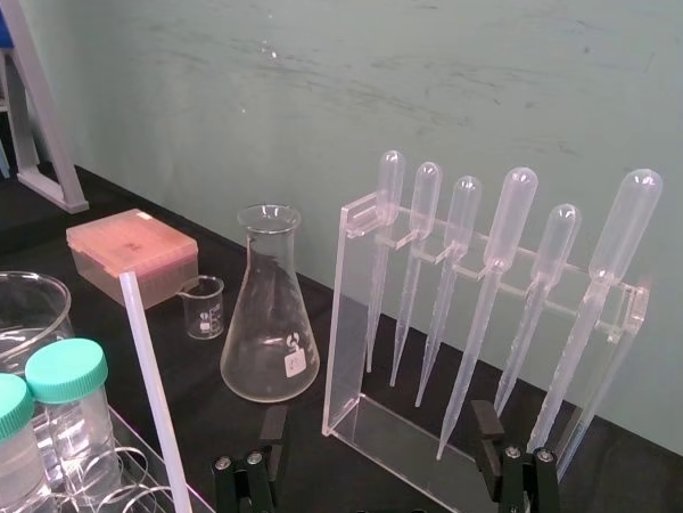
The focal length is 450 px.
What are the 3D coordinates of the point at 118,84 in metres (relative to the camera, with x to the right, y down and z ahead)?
(-0.548, -0.422, 1.116)

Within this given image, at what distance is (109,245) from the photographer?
46.2cm

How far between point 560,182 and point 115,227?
0.538 m

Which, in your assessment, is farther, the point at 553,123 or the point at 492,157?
the point at 492,157

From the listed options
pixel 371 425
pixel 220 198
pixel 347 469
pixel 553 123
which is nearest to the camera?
pixel 347 469

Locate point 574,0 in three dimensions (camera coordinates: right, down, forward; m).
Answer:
(0.259, -0.284, 0.491)

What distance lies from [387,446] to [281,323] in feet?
0.401

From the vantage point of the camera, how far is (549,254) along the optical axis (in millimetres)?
204

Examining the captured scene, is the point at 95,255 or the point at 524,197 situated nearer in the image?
the point at 524,197

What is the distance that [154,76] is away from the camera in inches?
40.05

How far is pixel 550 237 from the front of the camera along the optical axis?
0.650 ft

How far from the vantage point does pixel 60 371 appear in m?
0.219

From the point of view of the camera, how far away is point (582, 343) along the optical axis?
0.708 feet

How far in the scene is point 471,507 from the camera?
0.296 m

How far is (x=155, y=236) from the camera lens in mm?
483

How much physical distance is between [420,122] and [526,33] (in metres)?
0.179

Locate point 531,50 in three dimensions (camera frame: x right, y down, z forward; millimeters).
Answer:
(230, -249, 536)

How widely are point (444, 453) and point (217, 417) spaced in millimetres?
177

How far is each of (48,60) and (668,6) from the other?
147.0 cm

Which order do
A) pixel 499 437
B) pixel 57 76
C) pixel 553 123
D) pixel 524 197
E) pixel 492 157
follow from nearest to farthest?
1. pixel 499 437
2. pixel 524 197
3. pixel 553 123
4. pixel 492 157
5. pixel 57 76

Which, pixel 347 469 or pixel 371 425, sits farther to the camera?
pixel 371 425

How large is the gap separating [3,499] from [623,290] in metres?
0.310

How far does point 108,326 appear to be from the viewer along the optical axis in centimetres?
43.4
